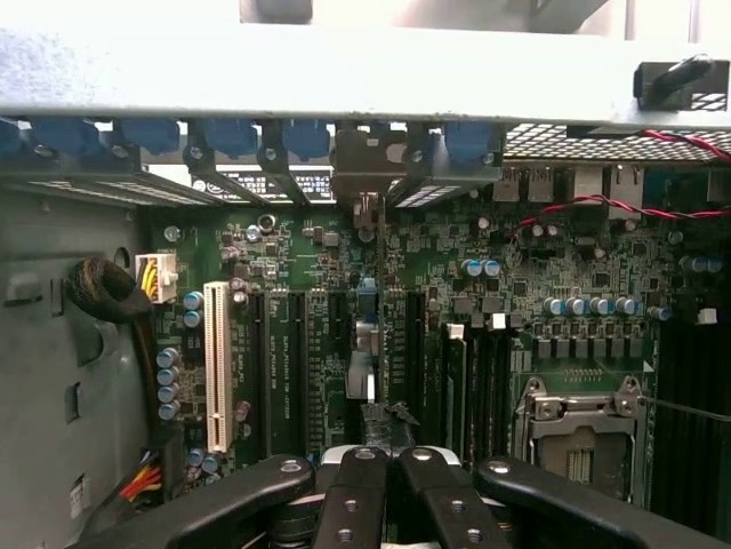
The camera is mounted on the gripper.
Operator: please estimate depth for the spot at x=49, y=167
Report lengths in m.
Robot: 0.122
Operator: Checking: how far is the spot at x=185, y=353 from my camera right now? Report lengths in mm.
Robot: 234
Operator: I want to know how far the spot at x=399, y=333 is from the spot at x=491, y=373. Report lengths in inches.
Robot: 2.1
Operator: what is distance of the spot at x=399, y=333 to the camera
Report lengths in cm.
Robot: 24.0
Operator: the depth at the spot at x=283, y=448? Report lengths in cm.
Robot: 24.1
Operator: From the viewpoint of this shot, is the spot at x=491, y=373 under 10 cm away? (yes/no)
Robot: no
